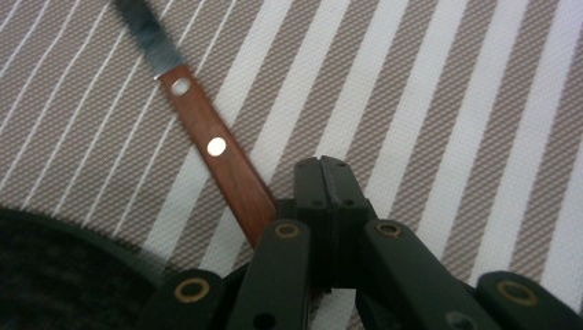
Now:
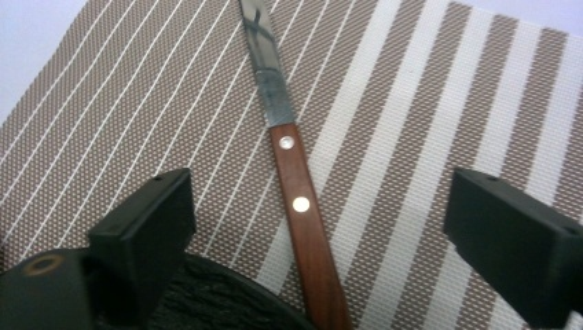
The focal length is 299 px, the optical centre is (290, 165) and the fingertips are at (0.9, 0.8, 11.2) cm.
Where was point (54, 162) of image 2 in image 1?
out of view
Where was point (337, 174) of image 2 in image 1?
[253, 114]
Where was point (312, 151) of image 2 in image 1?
[220, 93]
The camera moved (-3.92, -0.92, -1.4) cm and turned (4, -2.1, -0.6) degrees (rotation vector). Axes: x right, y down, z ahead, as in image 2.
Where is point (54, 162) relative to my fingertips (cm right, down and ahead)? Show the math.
Same point in image 1: out of view, so can't triangulate
Estimated depth ≈ 14.4 cm
Right of the camera = (x − centre x) × depth ÷ focal length = (54 − 290) × 14.4 ÷ 299 = -11.4 cm
Down from the camera = (y − centre y) × depth ÷ focal length = (162 − 165) × 14.4 ÷ 299 = -0.1 cm
Offset = (right, down, depth) − fingertips = (-11.4, -0.1, 14.4) − (0.9, 0.8, 11.2) = (-12.3, -0.9, 3.2) cm
Between the fingers? no
